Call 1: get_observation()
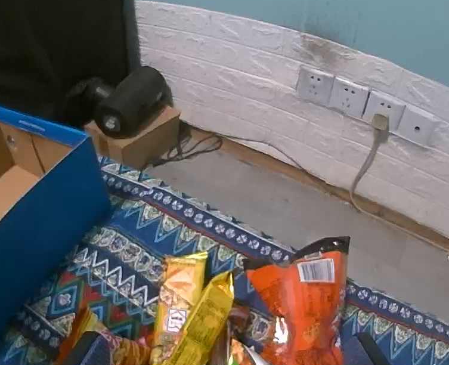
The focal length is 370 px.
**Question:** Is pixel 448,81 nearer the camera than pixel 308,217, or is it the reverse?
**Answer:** pixel 448,81

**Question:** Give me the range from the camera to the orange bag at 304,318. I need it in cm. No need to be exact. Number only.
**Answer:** 27

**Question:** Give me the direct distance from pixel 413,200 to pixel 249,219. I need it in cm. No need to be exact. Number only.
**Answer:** 43

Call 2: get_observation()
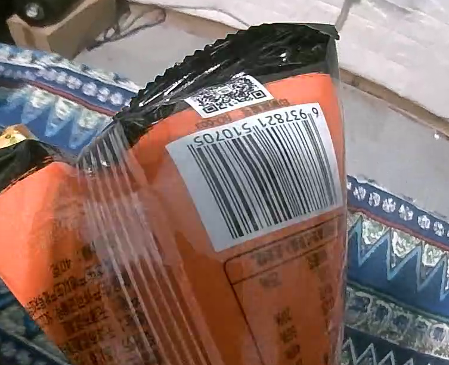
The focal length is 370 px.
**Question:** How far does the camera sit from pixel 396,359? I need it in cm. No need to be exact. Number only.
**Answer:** 22

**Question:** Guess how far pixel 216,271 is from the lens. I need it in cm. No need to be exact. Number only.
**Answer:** 6

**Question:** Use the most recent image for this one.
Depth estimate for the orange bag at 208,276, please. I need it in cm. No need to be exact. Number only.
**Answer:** 6

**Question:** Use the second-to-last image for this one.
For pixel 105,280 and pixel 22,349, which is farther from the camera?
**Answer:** pixel 105,280

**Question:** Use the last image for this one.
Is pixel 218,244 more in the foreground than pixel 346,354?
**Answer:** Yes

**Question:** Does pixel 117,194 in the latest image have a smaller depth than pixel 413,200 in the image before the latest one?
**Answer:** Yes

